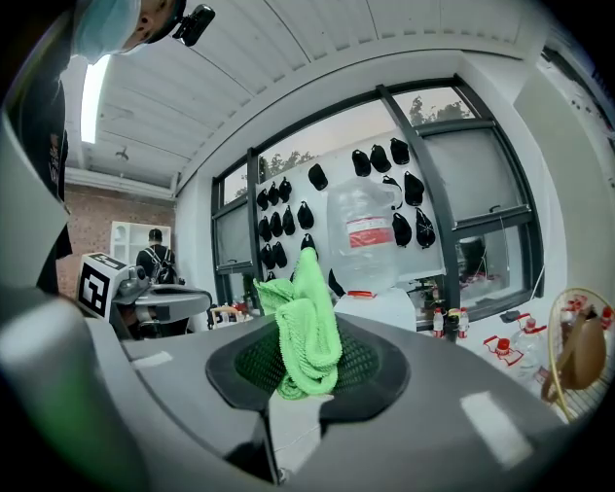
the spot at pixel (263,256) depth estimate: 1524mm
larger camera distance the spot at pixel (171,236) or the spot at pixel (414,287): The spot at pixel (171,236)
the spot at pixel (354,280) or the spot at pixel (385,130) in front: The spot at pixel (354,280)
